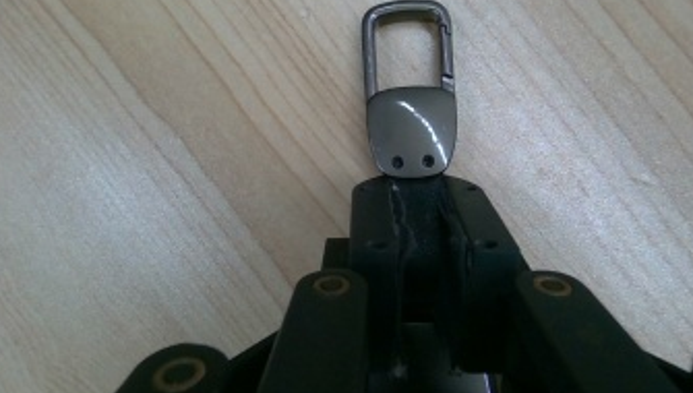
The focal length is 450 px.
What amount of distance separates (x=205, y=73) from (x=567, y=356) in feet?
0.332

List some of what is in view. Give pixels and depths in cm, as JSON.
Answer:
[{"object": "metal clasp", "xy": [410, 96], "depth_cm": 8.3}]

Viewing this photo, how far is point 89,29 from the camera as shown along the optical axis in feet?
0.386

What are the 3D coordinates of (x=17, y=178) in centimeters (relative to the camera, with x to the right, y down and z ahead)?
(-8.4, -0.5, 12.0)

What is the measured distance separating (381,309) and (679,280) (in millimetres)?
81

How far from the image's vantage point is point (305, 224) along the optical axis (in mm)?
113

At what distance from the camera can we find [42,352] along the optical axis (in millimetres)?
120

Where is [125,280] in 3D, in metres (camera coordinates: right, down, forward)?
(-0.056, 0.021, 0.118)

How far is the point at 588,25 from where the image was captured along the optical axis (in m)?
0.105

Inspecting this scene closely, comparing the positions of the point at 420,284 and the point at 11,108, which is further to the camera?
the point at 11,108

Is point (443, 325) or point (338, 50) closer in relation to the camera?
point (443, 325)

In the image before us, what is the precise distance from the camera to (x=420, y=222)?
83 millimetres

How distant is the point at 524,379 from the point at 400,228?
32mm

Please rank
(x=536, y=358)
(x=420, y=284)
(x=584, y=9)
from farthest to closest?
(x=584, y=9) > (x=420, y=284) > (x=536, y=358)

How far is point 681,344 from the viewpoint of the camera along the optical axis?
105mm

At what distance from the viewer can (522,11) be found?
0.107 m

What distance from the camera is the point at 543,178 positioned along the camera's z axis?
0.107 metres
